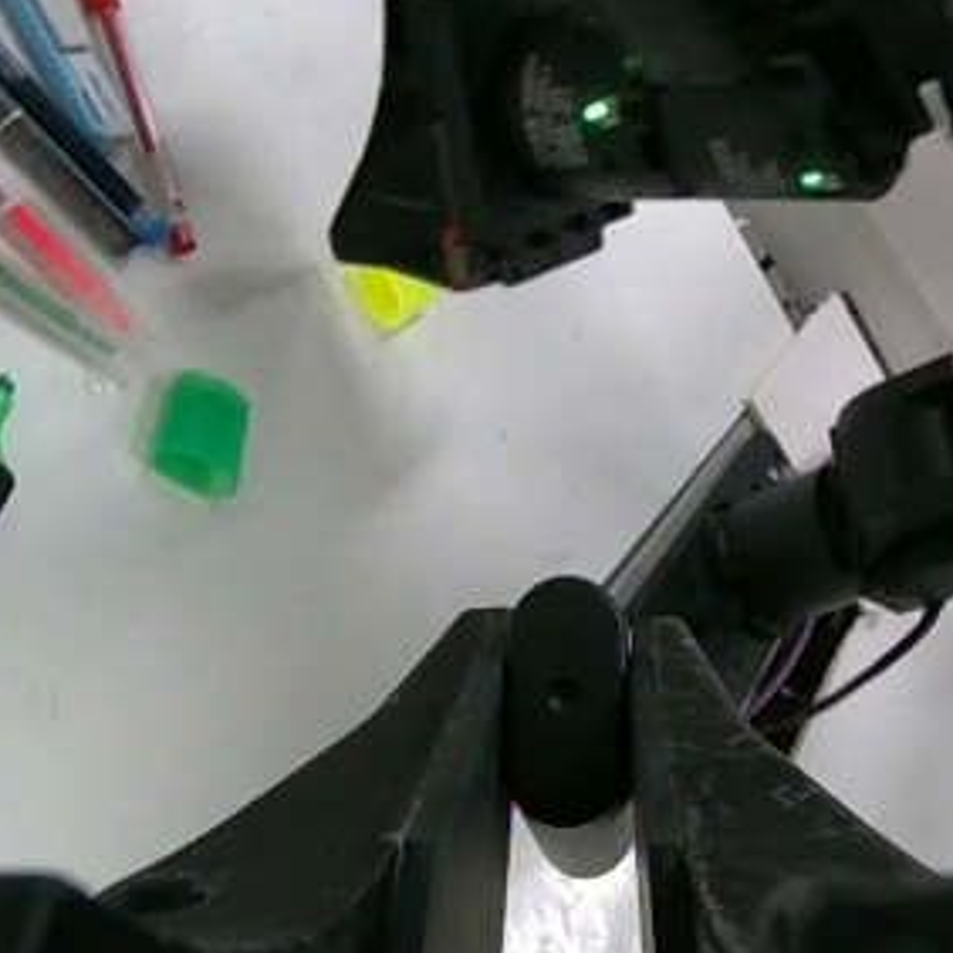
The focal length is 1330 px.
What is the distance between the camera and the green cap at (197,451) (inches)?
15.0in
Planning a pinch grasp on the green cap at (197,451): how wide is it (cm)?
2.6cm
